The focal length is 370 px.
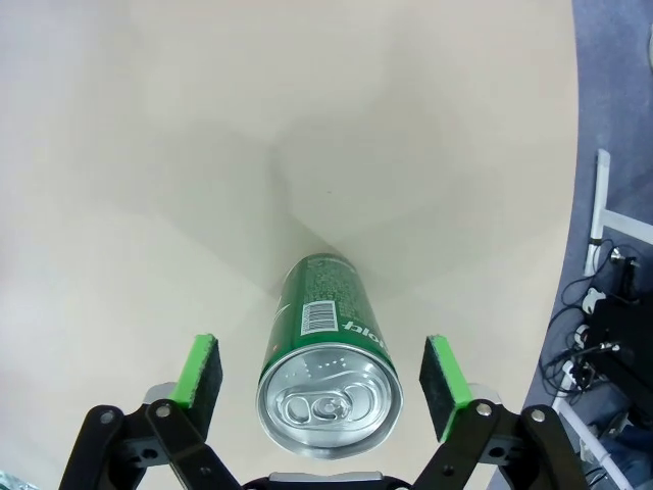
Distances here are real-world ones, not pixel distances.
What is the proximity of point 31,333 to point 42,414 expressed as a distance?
0.365 ft

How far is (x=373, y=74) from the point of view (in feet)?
0.72

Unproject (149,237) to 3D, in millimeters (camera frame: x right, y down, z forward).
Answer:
(-128, -11, 241)

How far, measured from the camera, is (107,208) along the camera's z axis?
9.20 inches

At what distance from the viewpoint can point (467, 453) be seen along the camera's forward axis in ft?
0.25

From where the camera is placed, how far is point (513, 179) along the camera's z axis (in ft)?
0.80

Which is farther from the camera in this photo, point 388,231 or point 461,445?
point 388,231

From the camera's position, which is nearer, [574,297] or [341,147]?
[341,147]

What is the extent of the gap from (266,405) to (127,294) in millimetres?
186

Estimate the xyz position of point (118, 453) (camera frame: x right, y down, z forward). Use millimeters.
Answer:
(-56, 54, 77)

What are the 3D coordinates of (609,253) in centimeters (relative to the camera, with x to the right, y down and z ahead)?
(120.9, 0.1, 124.8)

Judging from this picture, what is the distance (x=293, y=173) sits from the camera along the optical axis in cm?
23.6

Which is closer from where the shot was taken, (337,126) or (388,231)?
(337,126)

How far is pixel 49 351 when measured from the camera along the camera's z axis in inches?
10.37

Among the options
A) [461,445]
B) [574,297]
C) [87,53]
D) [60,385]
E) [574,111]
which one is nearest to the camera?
[461,445]

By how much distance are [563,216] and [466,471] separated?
256mm

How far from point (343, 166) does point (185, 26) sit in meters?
0.15

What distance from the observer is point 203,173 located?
0.760 ft

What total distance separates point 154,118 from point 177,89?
25 mm

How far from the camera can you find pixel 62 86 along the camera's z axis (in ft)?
0.68

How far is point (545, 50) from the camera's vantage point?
0.722 feet

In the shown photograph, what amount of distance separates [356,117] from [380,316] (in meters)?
0.14

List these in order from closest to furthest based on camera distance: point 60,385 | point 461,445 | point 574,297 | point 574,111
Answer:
point 461,445 → point 574,111 → point 60,385 → point 574,297
